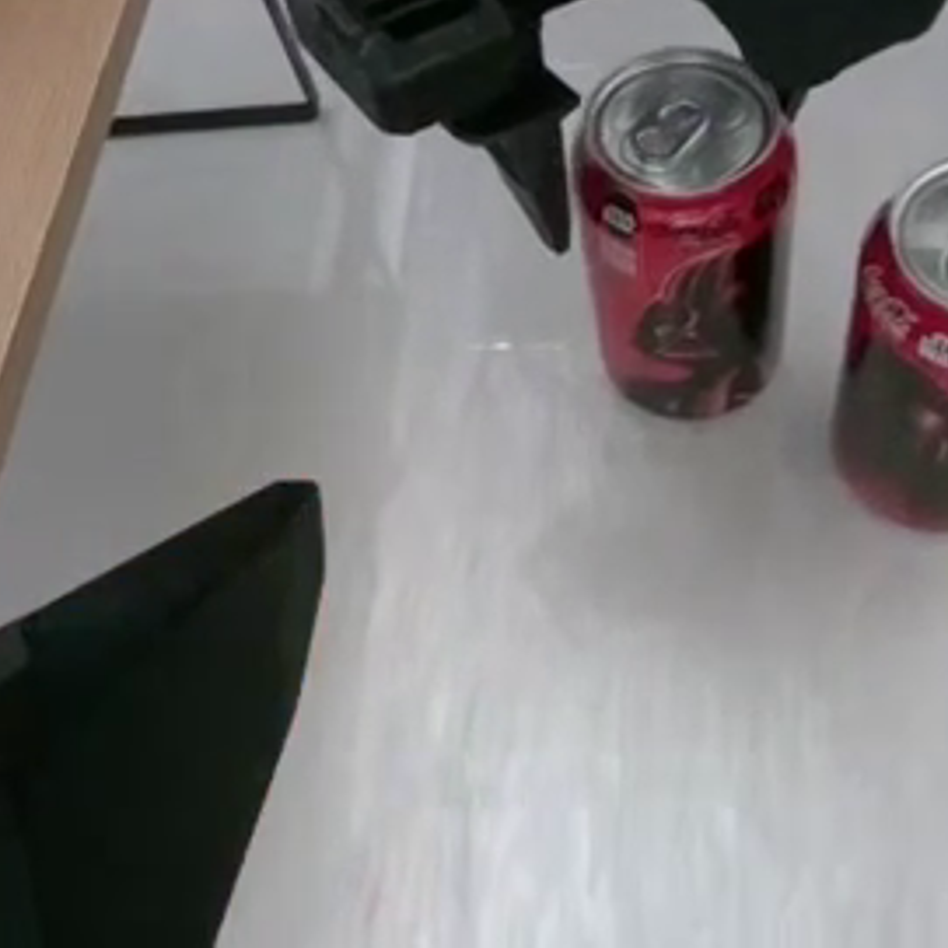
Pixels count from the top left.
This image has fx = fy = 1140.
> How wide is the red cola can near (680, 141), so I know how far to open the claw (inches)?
I'd estimate 2.3 in.
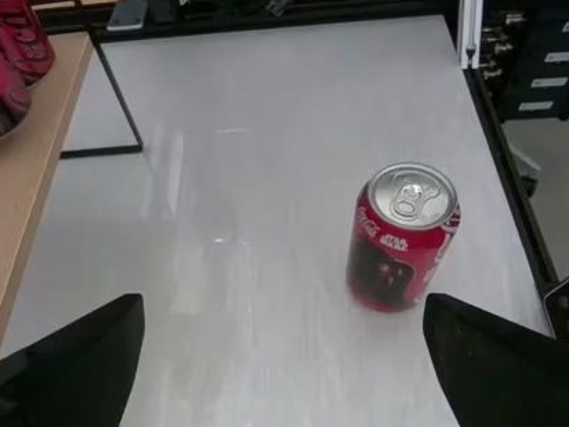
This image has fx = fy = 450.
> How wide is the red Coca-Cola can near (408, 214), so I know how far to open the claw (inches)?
I'd estimate 2.5 in.
